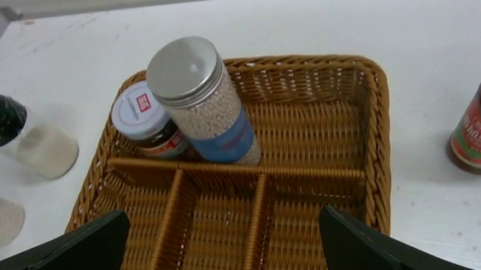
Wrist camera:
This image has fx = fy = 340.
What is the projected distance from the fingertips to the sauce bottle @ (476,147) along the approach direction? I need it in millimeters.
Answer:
Around 108mm
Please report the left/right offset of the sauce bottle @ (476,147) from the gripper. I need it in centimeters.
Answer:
Right: 20cm
